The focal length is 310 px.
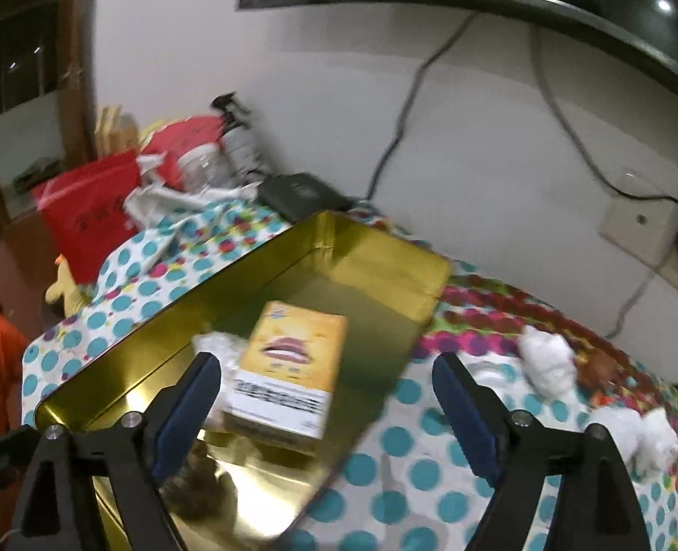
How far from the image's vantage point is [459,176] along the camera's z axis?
33.9 centimetres

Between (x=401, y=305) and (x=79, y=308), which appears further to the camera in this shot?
(x=79, y=308)

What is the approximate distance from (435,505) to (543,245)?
302 millimetres

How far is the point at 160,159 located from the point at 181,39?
0.428 meters

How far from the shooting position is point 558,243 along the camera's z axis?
0.961ft

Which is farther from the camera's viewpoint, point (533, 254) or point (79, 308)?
point (79, 308)

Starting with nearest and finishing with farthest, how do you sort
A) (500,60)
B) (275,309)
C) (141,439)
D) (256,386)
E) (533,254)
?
(141,439), (256,386), (275,309), (500,60), (533,254)

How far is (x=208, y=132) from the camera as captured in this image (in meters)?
0.473

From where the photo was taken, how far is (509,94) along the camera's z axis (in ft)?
0.827

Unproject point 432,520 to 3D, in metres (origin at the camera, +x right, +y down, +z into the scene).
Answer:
(0.062, 0.158, 0.143)

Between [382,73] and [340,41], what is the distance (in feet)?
0.275

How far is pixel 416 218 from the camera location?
404 millimetres

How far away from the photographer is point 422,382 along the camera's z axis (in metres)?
0.233

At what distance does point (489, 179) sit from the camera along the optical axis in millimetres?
317

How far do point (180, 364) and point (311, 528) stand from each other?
0.156 metres

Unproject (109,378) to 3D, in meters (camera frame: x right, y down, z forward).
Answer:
(-0.158, 0.072, 0.159)

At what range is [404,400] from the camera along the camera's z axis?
0.218 metres

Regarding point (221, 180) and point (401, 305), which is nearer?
point (401, 305)

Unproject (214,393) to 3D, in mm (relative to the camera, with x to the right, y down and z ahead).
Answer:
(-44, 42, 97)

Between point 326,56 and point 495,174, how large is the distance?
0.926 ft

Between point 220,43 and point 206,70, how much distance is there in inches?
3.05

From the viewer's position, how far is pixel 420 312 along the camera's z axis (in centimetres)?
29.0

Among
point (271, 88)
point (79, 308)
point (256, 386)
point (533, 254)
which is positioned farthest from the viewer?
point (271, 88)
